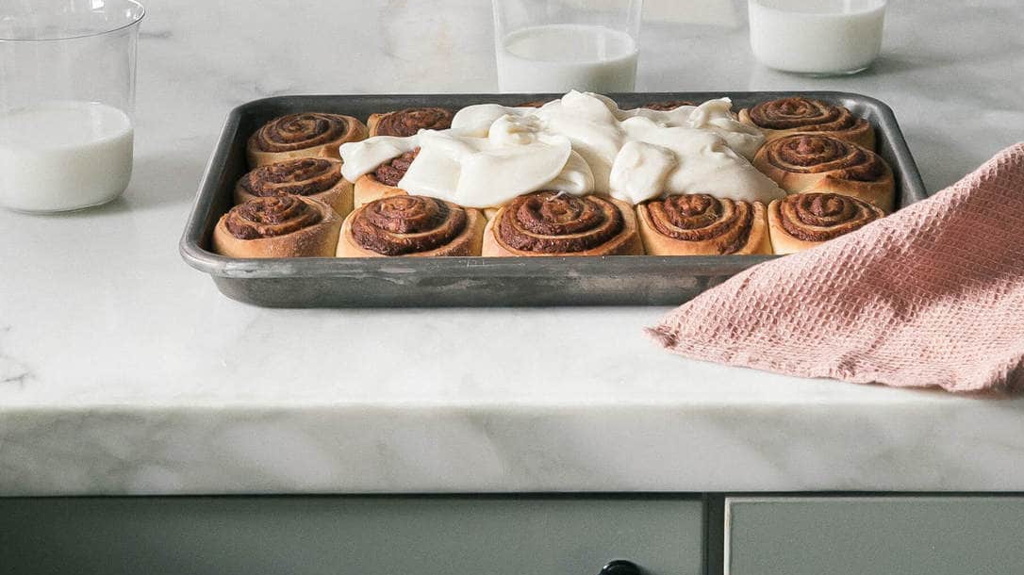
distance camera the white frosting located at column 575, row 153
=> 115.7 cm.
Is the white frosting located at column 575, row 153 the larger one, or is the metal baking tray located at column 475, row 271?
=> The metal baking tray.
